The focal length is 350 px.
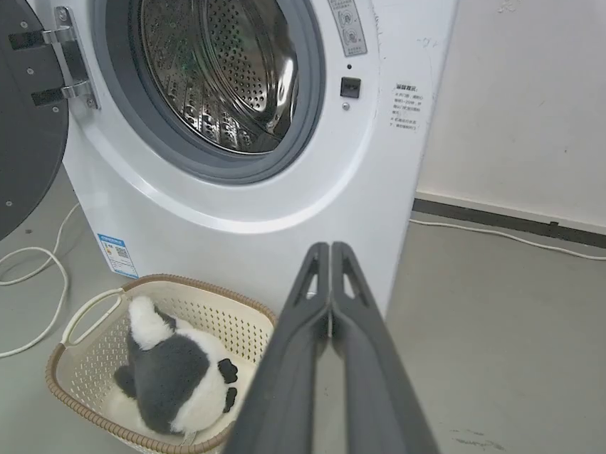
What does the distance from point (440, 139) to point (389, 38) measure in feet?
2.027

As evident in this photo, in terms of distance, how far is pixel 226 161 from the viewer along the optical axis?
551 mm

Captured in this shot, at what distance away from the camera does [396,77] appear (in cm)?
35.8

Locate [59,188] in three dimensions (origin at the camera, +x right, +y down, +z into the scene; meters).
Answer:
(-0.781, -0.123, 1.155)

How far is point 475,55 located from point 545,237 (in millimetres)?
532

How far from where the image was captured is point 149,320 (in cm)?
55.9

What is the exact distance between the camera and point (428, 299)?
2.551ft

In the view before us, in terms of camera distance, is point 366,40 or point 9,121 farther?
point 9,121

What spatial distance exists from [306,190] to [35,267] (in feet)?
2.481

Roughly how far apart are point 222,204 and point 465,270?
617 millimetres

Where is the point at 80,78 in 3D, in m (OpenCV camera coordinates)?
(-0.330, -0.221, 0.533)

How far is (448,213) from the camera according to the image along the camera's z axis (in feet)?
3.297

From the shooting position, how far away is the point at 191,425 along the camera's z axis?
49.4cm

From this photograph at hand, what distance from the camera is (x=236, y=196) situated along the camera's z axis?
0.558m

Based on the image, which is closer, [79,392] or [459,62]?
[79,392]

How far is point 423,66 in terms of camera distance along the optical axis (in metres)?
0.344

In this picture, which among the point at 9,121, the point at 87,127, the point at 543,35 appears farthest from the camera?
the point at 543,35

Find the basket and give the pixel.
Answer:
[203,321]
